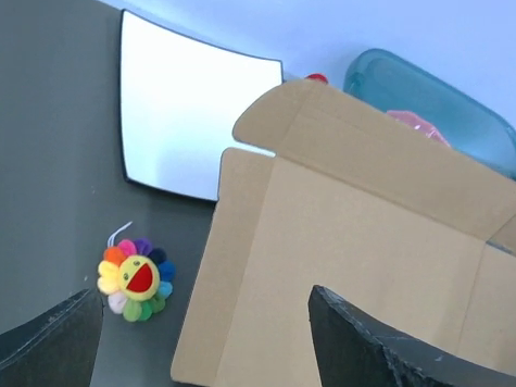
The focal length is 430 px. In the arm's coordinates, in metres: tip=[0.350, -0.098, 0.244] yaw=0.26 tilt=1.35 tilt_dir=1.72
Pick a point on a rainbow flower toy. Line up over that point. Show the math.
Rainbow flower toy: at (136, 272)
Where the gripper would land: (74, 378)
Error right in the image ≈ 0.036 m
Error up in the image ≈ 0.088 m
Image right, in the arm's axes = (cos(yaw), sin(yaw)) = (cos(0.26), sin(0.26)) = (0.966, 0.257)
Image up, in the arm's axes = (-sin(yaw), cos(yaw)) = (-0.257, 0.966)
Move = error right × image right + error up × image up = 0.036 × (0.966, 0.257) + 0.088 × (-0.257, 0.966) = (0.012, 0.094) m
New position = tip + move = (0.350, -0.098) + (0.012, 0.094) = (0.362, -0.004) m
Length of the move = √(0.012² + 0.094²) = 0.095 m
Already lined up (within 0.02 m)? 0.095 ≥ 0.02, so no
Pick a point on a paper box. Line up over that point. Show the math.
Paper box: at (367, 210)
Where the gripper would land: (74, 378)
Error right in the image ≈ 0.193 m
Error up in the image ≈ 0.131 m
Image right, in the arm's axes = (cos(yaw), sin(yaw)) = (cos(0.26), sin(0.26)) = (0.966, 0.257)
Image up, in the arm's axes = (-sin(yaw), cos(yaw)) = (-0.257, 0.966)
Move = error right × image right + error up × image up = 0.193 × (0.966, 0.257) + 0.131 × (-0.257, 0.966) = (0.153, 0.176) m
New position = tip + move = (0.350, -0.098) + (0.153, 0.176) = (0.503, 0.078) m
Length of the move = √(0.153² + 0.176²) = 0.233 m
Already lined up (within 0.02 m)? 0.233 ≥ 0.02, so no
